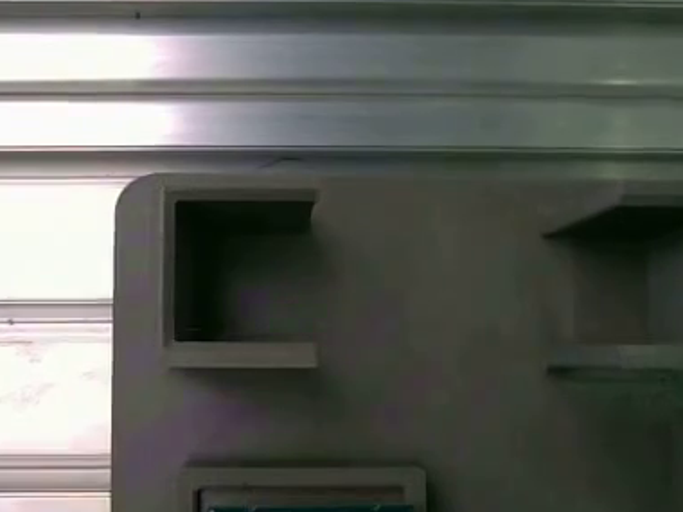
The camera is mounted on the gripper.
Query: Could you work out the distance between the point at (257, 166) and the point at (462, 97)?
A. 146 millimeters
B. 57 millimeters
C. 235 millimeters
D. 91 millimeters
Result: B
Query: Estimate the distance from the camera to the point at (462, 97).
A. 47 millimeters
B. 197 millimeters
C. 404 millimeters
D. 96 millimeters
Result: B
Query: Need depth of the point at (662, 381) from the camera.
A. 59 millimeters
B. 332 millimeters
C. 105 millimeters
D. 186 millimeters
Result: D
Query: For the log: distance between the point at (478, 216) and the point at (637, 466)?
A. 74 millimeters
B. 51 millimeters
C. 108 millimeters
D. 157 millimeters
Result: A
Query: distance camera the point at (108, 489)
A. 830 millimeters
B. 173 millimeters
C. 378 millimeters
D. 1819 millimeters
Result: B
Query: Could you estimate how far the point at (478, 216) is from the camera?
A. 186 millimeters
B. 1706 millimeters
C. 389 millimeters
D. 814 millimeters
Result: A
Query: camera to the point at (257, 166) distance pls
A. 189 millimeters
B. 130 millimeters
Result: A
